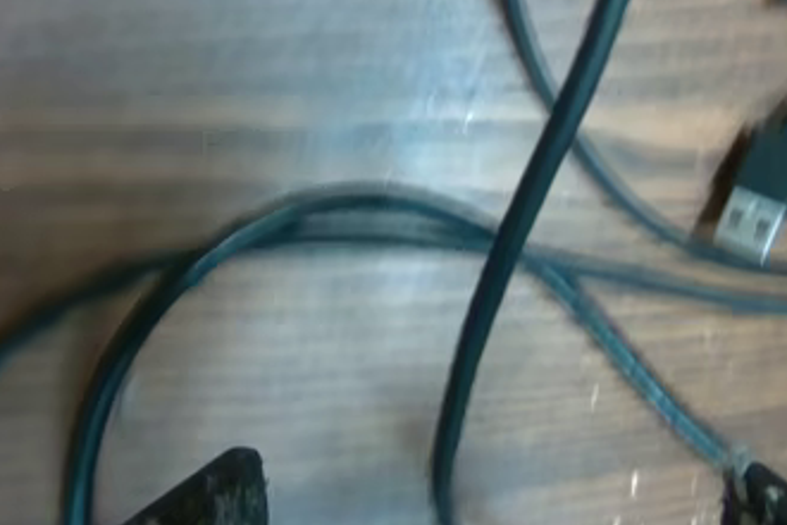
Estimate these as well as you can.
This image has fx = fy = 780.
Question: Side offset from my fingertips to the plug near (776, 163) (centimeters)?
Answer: right by 6.1 centimetres

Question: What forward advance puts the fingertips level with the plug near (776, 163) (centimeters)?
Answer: 8.9 centimetres

